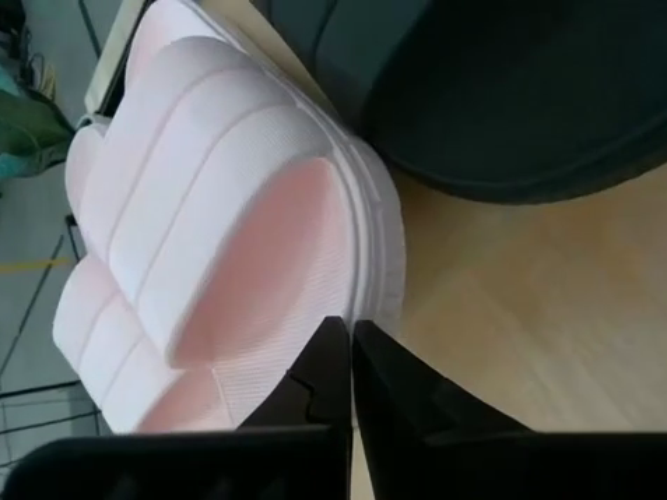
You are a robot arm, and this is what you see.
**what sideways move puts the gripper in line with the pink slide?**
Estimate: 34 millimetres left.

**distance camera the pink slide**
Its depth is about 149 millimetres.

